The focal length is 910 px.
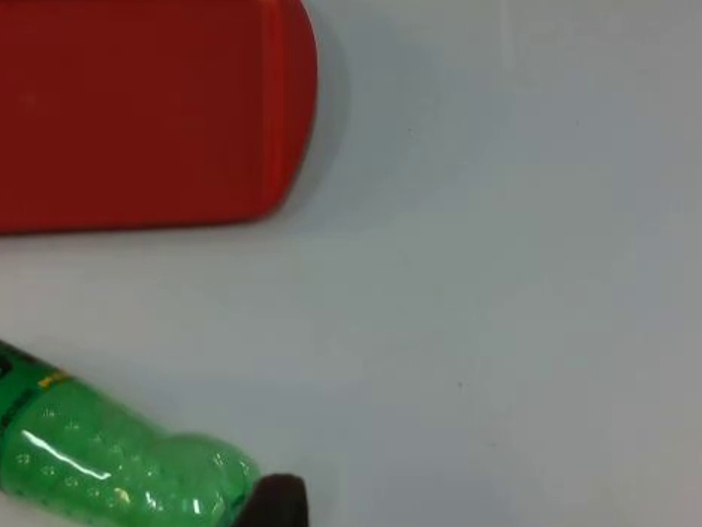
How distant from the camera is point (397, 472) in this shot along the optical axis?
429 mm

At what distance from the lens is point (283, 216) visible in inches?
21.32

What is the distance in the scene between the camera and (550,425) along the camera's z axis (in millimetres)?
444

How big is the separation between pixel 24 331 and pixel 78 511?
0.141 m

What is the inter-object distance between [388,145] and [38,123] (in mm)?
228

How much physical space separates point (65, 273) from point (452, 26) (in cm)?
32.9

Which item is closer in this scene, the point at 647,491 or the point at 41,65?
the point at 647,491

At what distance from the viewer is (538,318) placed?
48.8 cm

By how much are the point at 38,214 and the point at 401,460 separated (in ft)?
0.874

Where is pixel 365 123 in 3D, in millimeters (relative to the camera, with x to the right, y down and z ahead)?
(10, -91, 596)

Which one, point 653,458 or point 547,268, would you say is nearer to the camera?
point 653,458

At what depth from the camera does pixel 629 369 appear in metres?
0.465

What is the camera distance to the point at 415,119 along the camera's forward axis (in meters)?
0.597

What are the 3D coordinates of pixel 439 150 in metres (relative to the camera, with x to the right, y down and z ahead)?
(0.056, -0.071, 0.577)

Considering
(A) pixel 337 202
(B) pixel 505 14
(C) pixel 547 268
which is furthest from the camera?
(B) pixel 505 14

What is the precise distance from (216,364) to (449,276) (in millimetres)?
138

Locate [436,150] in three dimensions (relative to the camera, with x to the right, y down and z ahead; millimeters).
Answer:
(54, -71, 577)

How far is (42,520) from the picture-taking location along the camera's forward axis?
417 millimetres

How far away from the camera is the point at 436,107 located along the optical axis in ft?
1.983

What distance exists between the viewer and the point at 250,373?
468 millimetres

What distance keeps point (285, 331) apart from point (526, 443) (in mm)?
138

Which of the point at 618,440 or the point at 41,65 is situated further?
the point at 41,65

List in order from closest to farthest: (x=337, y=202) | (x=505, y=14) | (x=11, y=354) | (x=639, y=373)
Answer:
(x=11, y=354), (x=639, y=373), (x=337, y=202), (x=505, y=14)
